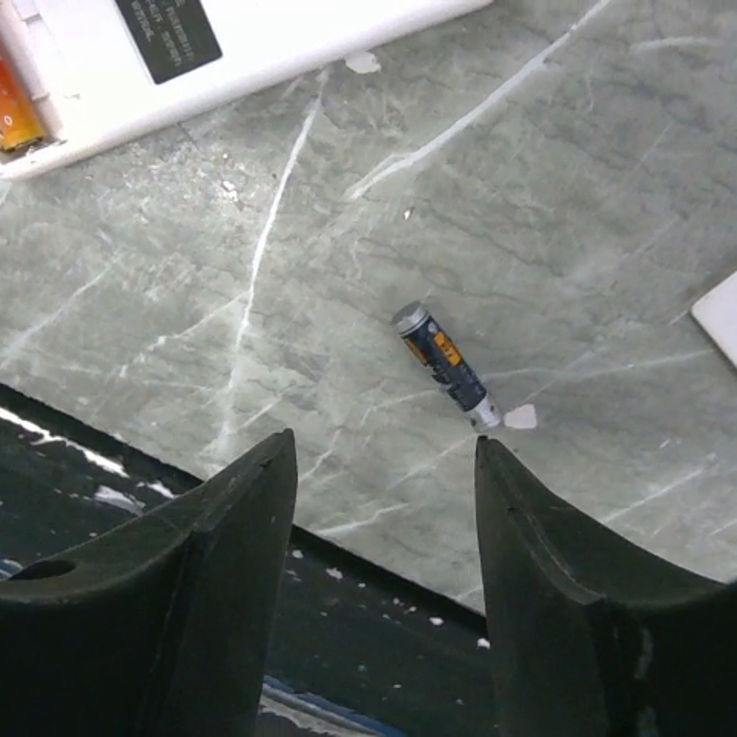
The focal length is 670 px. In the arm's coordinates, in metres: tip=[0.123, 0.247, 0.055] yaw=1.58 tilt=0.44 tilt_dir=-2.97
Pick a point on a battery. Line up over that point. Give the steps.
Battery: pixel (430, 344)
Spot straight below the gripper: (401, 361)
Gap right in the image ≈ 0.008 m
Gap up in the image ≈ 0.008 m
Image right, in the arm's axes = (cos(yaw), sin(yaw)) = (cos(1.58), sin(1.58)) = (-0.009, 1.000)
Image up, in the arm's axes = (-sin(yaw), cos(yaw)) = (-1.000, -0.009)
Move = gap right × image right + gap up × image up = 0.008 × (-0.009, 1.000) + 0.008 × (-1.000, -0.009) = (-0.008, 0.008) m
Goal = tip + move = (0.123, 0.247) + (-0.008, 0.008) = (0.115, 0.255) m
Length of the move = √((-0.008)² + 0.008²) = 0.011 m
Lined up before the move (within 0.02 m)? 0.011 < 0.02, so yes
